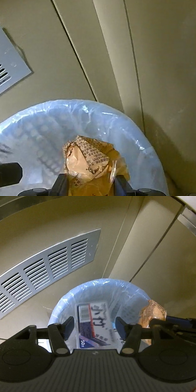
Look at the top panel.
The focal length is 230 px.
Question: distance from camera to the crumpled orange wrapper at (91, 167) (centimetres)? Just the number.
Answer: 13.7

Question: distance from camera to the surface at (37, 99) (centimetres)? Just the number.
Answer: 31.9

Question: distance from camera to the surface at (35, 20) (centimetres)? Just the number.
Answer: 23.8

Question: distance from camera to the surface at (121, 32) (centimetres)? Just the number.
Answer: 24.3

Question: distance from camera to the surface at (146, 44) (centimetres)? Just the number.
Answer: 20.7

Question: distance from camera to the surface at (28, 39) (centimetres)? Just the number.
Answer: 25.0

